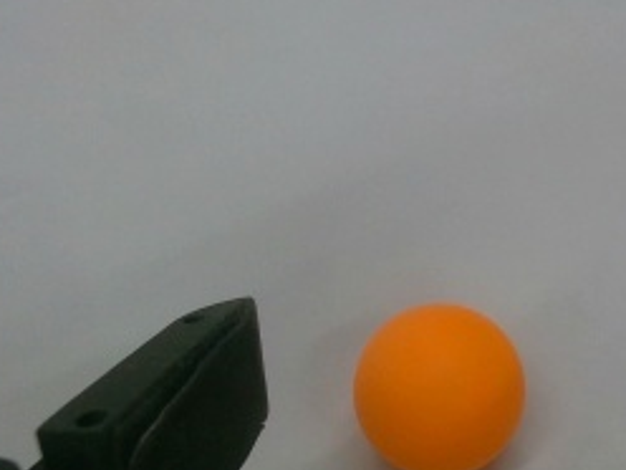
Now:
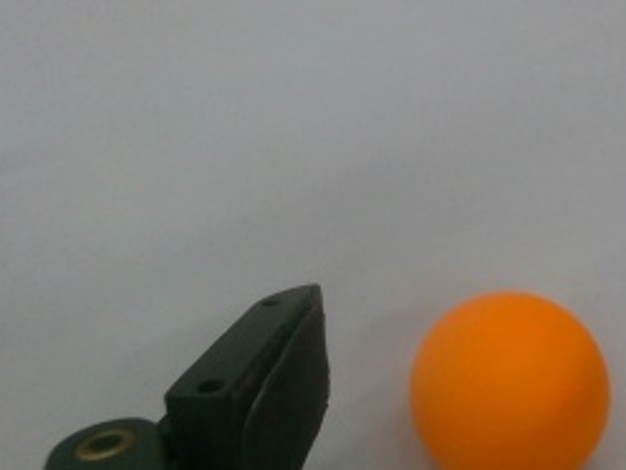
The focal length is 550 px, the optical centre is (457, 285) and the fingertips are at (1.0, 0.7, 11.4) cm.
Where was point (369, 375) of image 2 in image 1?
[320, 382]
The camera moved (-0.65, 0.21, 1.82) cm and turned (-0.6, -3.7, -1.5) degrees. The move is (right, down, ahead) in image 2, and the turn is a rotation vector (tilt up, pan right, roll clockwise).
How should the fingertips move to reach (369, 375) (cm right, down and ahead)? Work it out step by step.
Match in image 1: (320, 382)
Lens distortion: small
Without the rotation = (320, 382) rotated by (0.6, 3.7, 1.5) degrees = (355, 372)
Shift in x = 355 - 369 = -14 px
Pixels from centre = 355 - 457 = -102 px
Depth = (focal length × move right - pixels from centre × move ahead) / shift = (550 × (-0.65) - (-102) × 1.82) / (-14) = (-357.5 - (-185.64)) / (-14) = -171.86 / (-14) = 12.3 cm
Right of the camera = (x - centre x) × depth / focal length = (369 - 457) × 12.3 / 550 = -2.0 cm
Down from the camera = (y - centre y) × depth / focal length = (375 - 285) × 12.3 / 550 = 2.0 cm
From the fingertips = (right, down, depth) - fingertips = (-2.0, 2.0, 12.3) - (1.0, 0.7, 11.4) = (-3.0, 1.3, 0.9) cm
If I closed now, would that point be between the fingertips? maybe
